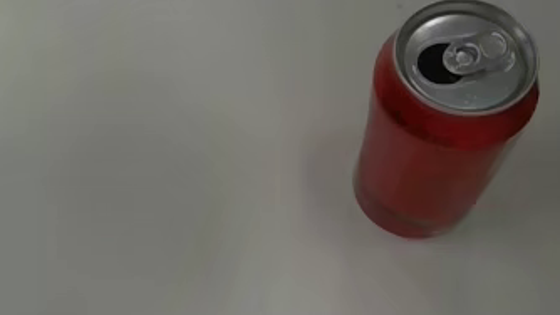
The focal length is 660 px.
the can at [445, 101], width 6.3 centimeters, roughly.
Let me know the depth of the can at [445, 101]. Looks like 25.1 centimeters.
